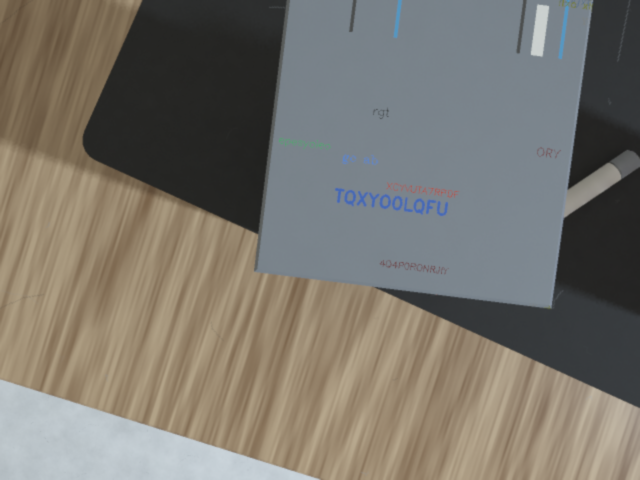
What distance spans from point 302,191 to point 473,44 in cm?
5.2

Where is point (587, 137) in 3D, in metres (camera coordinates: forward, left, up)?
(0.342, -0.148, 0.057)

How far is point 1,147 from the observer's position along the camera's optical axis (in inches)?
13.40

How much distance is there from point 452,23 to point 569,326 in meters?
0.25

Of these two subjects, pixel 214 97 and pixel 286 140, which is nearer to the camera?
pixel 286 140

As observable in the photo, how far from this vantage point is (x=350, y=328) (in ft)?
1.13

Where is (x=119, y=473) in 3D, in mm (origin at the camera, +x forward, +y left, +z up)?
(1228, 397, -463)

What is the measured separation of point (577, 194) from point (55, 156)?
0.933 ft

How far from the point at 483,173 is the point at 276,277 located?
0.699 ft

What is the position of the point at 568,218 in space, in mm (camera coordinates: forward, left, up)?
(343, -138, 12)

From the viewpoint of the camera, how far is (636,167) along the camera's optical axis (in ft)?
1.09

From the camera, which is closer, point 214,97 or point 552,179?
point 552,179

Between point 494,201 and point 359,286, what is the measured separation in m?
0.20

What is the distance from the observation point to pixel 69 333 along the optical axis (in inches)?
13.53

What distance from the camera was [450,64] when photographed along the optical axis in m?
0.14

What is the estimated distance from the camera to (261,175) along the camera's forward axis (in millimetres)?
341

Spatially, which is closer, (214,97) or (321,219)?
(321,219)

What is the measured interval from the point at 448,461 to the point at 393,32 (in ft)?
0.90

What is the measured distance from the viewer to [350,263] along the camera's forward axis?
0.470ft

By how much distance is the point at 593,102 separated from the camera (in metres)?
0.34

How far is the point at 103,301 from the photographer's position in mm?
343
